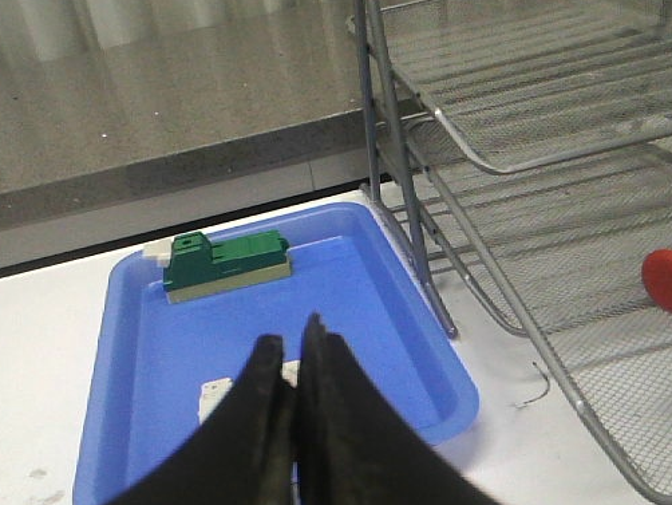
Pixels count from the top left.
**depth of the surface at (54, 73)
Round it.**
107 centimetres.

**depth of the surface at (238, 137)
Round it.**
69 centimetres.

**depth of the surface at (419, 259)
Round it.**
55 centimetres.

